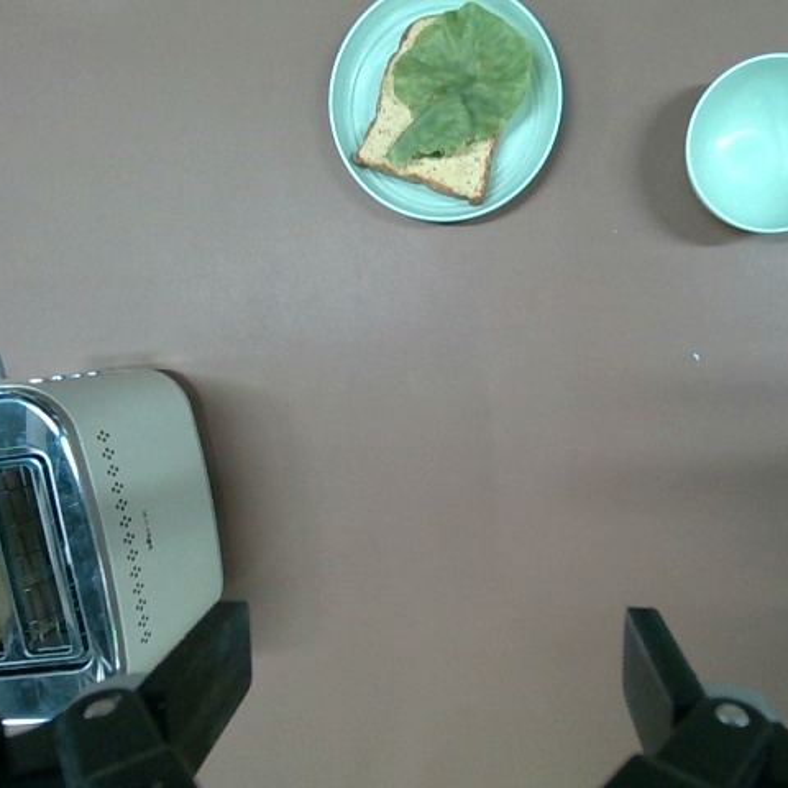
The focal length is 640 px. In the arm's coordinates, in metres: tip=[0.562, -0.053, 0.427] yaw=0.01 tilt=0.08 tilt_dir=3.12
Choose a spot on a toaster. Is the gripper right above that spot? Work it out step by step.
Toaster: at (76, 468)
Spot straight below the gripper: (504, 428)
Gap right in the picture ≈ -0.291 m
Gap up in the picture ≈ -0.003 m
Picture right, in the arm's axes = (cos(yaw), sin(yaw)) = (cos(0.01), sin(0.01)) = (1.000, 0.010)
Picture up, in the arm's axes = (-sin(yaw), cos(yaw)) = (-0.010, 1.000)
Move = gap right × picture right + gap up × picture up = -0.291 × (1.000, 0.010) + (-0.003) × (-0.010, 1.000) = (-0.291, -0.006) m
Target = tip + move = (0.562, -0.053) + (-0.291, -0.006) = (0.271, -0.059) m
Distance to move = √((-0.291)² + (-0.006)²) = 0.291 m
Lined up (within 0.02 m)? 0.291 ≥ 0.02, so no
